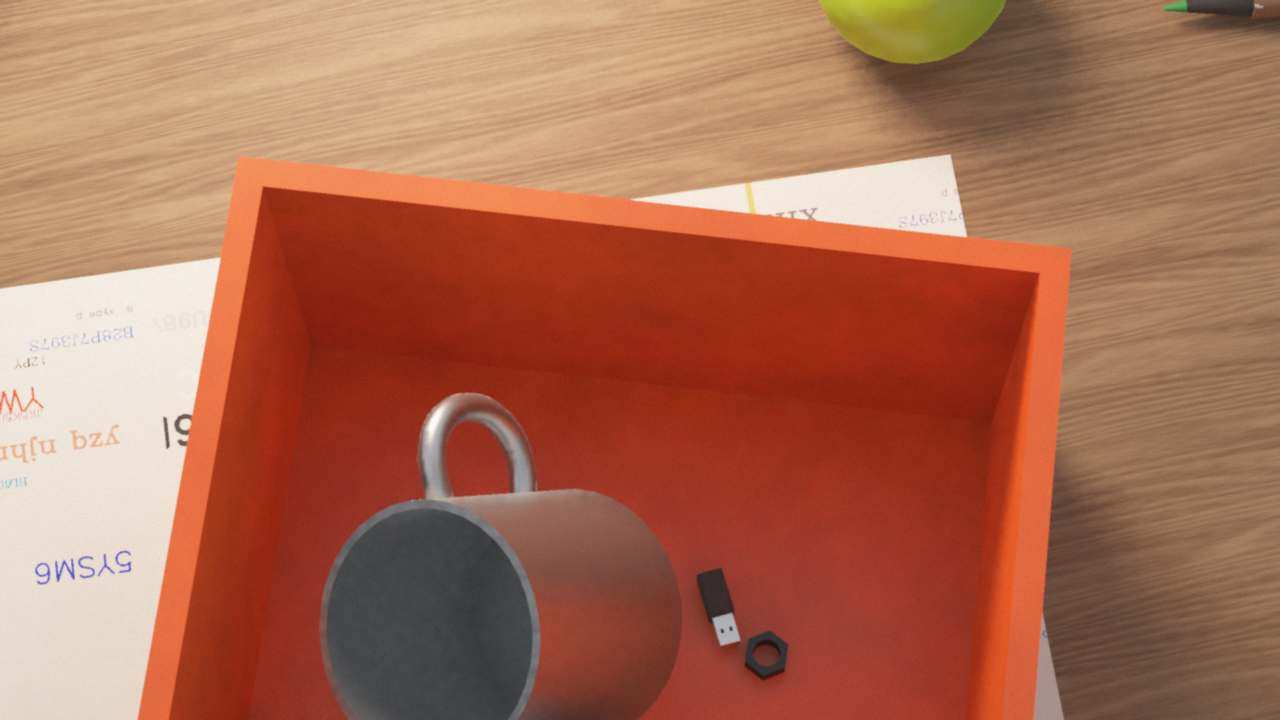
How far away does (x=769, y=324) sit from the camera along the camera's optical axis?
3.891 feet

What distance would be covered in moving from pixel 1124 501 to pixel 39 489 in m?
0.437

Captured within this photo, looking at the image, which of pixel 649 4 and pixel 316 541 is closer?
pixel 316 541

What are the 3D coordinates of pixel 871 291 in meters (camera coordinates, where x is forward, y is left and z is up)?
(1.141, -0.085, 0.025)

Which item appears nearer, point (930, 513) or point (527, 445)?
point (527, 445)

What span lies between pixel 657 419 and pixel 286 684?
7.20 inches

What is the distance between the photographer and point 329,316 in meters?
1.238

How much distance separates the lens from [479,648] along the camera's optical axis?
1.156 meters

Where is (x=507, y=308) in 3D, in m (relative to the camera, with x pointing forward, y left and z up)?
(1.205, 0.051, 0.020)

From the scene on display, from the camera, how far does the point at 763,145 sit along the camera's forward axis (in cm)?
130.7

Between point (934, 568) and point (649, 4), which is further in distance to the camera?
point (649, 4)

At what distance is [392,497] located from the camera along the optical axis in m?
1.252

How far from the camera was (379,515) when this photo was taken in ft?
3.508

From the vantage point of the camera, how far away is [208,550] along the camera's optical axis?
109.0cm

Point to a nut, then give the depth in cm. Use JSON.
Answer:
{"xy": [769, 641], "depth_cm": 122.4}

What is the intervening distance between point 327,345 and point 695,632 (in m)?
0.192

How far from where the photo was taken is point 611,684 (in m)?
1.083

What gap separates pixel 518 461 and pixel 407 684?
0.089 metres
